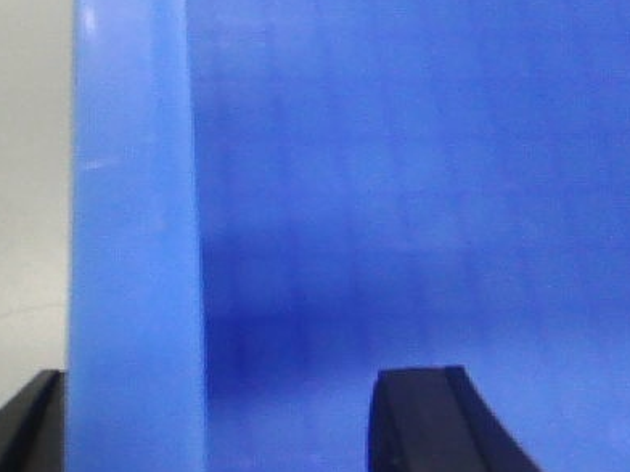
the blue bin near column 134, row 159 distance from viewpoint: 11 centimeters
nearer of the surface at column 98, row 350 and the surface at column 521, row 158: the surface at column 98, row 350
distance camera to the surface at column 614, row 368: 28 centimeters
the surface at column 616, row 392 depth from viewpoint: 28 centimeters
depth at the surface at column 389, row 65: 30 centimeters
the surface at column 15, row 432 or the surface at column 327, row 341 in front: the surface at column 15, row 432
